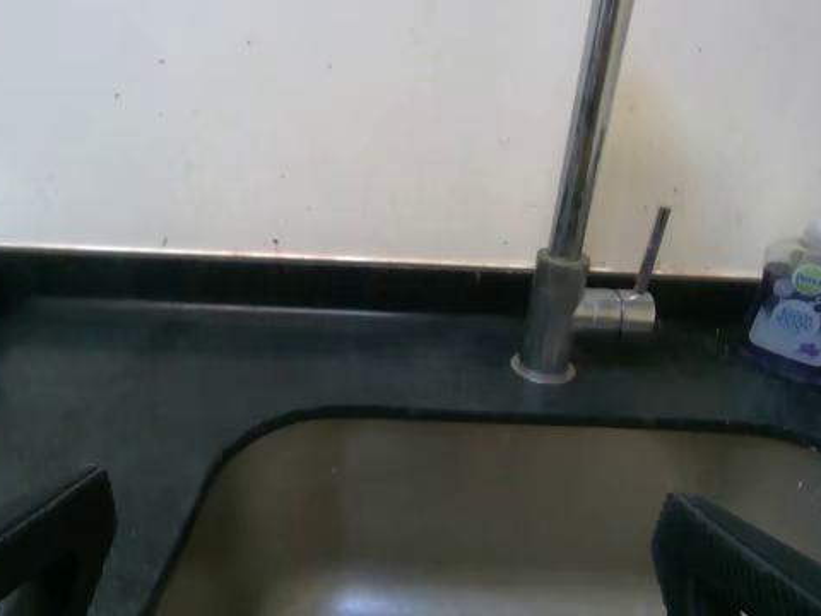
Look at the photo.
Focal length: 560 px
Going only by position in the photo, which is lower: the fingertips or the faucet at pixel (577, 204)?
The fingertips are lower in the photo.

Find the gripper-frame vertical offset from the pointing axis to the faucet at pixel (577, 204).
The gripper should go 1.4 inches down.

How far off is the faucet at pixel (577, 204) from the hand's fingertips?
12.2 inches in a straight line.

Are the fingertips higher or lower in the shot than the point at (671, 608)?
In the shot, the fingertips appear higher than the point at (671, 608).

